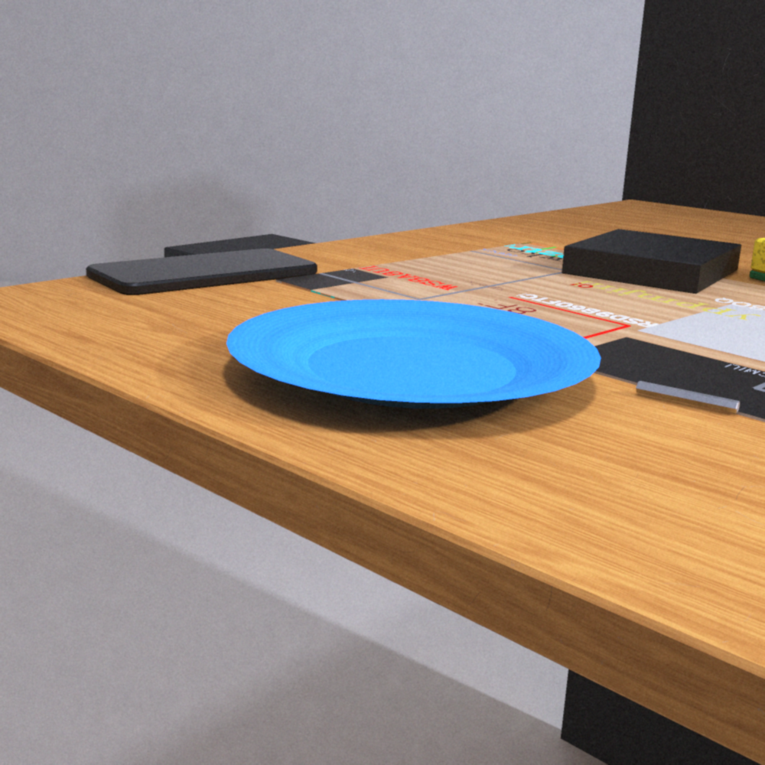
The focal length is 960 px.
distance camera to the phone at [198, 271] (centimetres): 66.4
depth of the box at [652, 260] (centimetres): 69.9
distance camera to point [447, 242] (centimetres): 86.1
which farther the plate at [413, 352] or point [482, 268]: point [482, 268]
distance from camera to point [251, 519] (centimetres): 215.4
